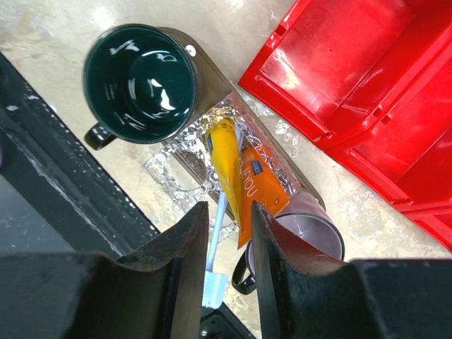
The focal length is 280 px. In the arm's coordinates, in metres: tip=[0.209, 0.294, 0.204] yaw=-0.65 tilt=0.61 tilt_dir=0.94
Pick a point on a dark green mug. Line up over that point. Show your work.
Dark green mug: pixel (139, 83)
Where the gripper would land: (232, 146)
Offset right in the picture ~ -0.095 m
Offset up in the picture ~ 0.071 m
Picture right, in the arm's axes = (cos(yaw), sin(yaw)) = (cos(-0.65), sin(-0.65)) = (0.796, -0.605)
Picture up, in the arm's axes = (-sin(yaw), cos(yaw)) = (0.605, 0.796)
Move = offset right * picture right + offset up * picture up = -0.095 * (0.796, -0.605) + 0.071 * (0.605, 0.796) = (-0.033, 0.114) m
Target = tip + move = (0.209, 0.294) + (-0.033, 0.114) = (0.176, 0.408) m
Distance to move = sqrt((-0.033)**2 + 0.114**2) = 0.119 m
Lined up to begin with (within 0.02 m)? 0.119 >= 0.02, so no
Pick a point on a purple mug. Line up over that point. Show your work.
Purple mug: pixel (311, 233)
Where the gripper would land: (232, 146)
Offset right in the picture ~ 0.090 m
Offset up in the picture ~ -0.091 m
Picture right, in the arm's axes = (cos(yaw), sin(yaw)) = (cos(-0.65), sin(-0.65)) = (0.796, -0.605)
Picture up, in the arm's axes = (-sin(yaw), cos(yaw)) = (0.605, 0.796)
Move = offset right * picture right + offset up * picture up = 0.090 * (0.796, -0.605) + (-0.091) * (0.605, 0.796) = (0.017, -0.127) m
Target = tip + move = (0.209, 0.294) + (0.017, -0.127) = (0.226, 0.167) m
Distance to move = sqrt(0.017**2 + (-0.127)**2) = 0.128 m
Lined up to begin with (within 0.02 m)? 0.128 >= 0.02, so no
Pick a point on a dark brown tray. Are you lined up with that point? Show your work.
Dark brown tray: pixel (212, 70)
Where the gripper would land: (232, 146)
Offset right in the picture ~ -0.021 m
Offset up in the picture ~ 0.084 m
Picture right, in the arm's axes = (cos(yaw), sin(yaw)) = (cos(-0.65), sin(-0.65)) = (0.796, -0.605)
Picture up, in the arm's axes = (-sin(yaw), cos(yaw)) = (0.605, 0.796)
Move = offset right * picture right + offset up * picture up = -0.021 * (0.796, -0.605) + 0.084 * (0.605, 0.796) = (0.034, 0.080) m
Target = tip + move = (0.209, 0.294) + (0.034, 0.080) = (0.243, 0.374) m
Distance to move = sqrt(0.034**2 + 0.080**2) = 0.087 m
Lined up (within 0.02 m)? 0.087 >= 0.02, so no
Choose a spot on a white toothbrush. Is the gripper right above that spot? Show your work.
White toothbrush: pixel (217, 240)
Where the gripper would land: (232, 146)
Offset right in the picture ~ -0.012 m
Offset up in the picture ~ -0.065 m
Picture right, in the arm's axes = (cos(yaw), sin(yaw)) = (cos(-0.65), sin(-0.65)) = (0.796, -0.605)
Picture up, in the arm's axes = (-sin(yaw), cos(yaw)) = (0.605, 0.796)
Move = offset right * picture right + offset up * picture up = -0.012 * (0.796, -0.605) + (-0.065) * (0.605, 0.796) = (-0.049, -0.044) m
Target = tip + move = (0.209, 0.294) + (-0.049, -0.044) = (0.160, 0.250) m
Distance to move = sqrt((-0.049)**2 + (-0.044)**2) = 0.066 m
Lined up (within 0.02 m)? 0.066 >= 0.02, so no
